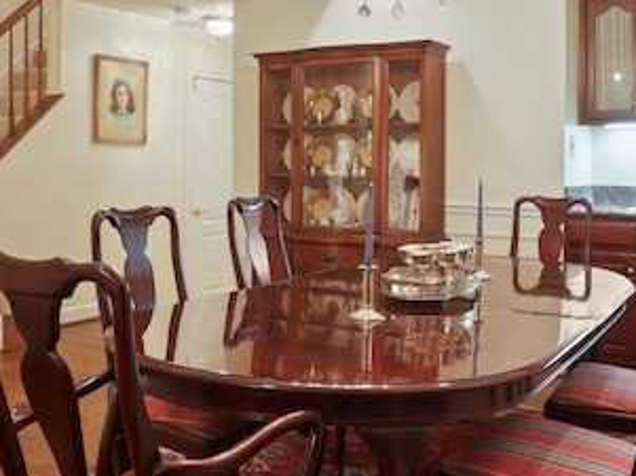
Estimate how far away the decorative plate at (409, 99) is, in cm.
469.5
